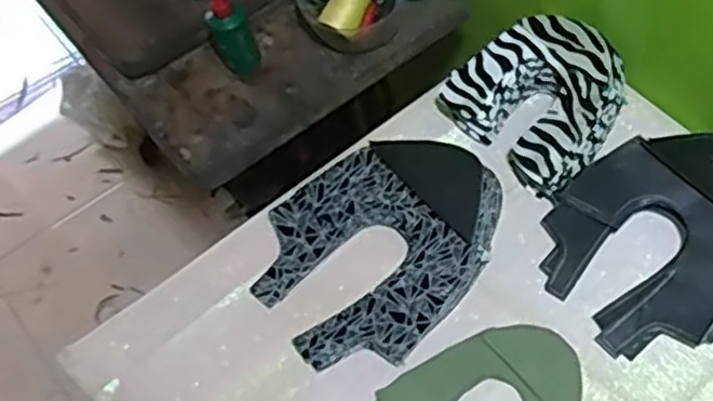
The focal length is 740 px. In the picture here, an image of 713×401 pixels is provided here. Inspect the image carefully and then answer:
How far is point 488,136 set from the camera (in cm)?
78.1

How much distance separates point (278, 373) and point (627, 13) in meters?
0.498

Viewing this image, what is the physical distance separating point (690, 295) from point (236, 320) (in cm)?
42.4

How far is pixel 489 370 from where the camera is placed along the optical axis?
663 millimetres

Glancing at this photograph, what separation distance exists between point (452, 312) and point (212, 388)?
0.224 metres

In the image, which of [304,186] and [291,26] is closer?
[304,186]

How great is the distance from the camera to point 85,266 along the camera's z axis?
5.637ft

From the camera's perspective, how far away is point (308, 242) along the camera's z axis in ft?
2.431

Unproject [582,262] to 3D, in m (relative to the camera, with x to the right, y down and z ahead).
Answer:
(0.218, 0.060, 0.691)

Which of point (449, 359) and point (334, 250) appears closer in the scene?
point (449, 359)

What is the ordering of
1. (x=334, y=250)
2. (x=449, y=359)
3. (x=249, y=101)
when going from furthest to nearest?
(x=249, y=101) > (x=334, y=250) > (x=449, y=359)

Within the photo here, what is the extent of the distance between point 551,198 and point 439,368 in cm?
20.1

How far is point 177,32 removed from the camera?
930 mm

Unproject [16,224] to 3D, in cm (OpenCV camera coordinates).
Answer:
(-70.1, 5.0, 176.0)

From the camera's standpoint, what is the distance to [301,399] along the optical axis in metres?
0.689

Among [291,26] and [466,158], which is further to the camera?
[291,26]

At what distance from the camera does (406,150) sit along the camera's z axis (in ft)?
2.411

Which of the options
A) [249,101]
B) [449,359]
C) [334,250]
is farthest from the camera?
[249,101]

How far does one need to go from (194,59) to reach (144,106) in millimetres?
86

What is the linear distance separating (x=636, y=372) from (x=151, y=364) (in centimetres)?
43.9

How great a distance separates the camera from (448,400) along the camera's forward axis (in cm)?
65.7

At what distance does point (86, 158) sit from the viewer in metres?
1.837

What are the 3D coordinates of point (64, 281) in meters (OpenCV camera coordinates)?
(-0.586, 0.168, 1.694)
